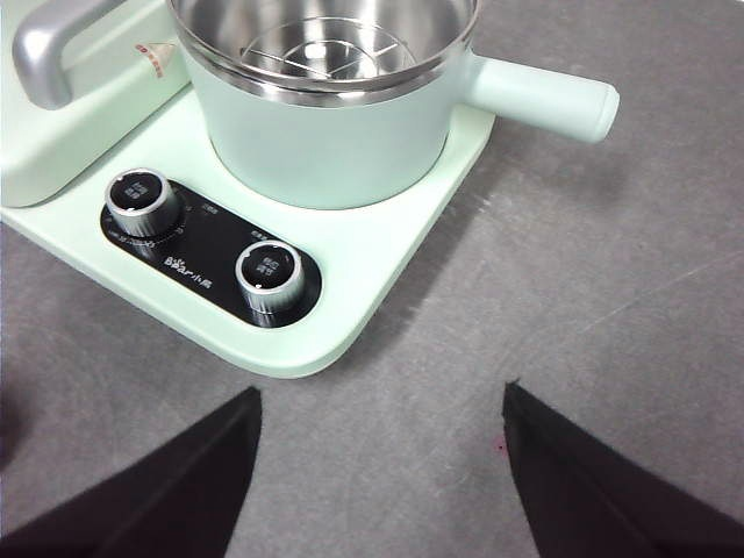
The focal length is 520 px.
The left/right displacement of the control dials located at 270,271 relative to the tool tip is 56 mm to the left.
The remaining forward travel before the fingers are even with the control dials located at 270,271 is 143 mm.
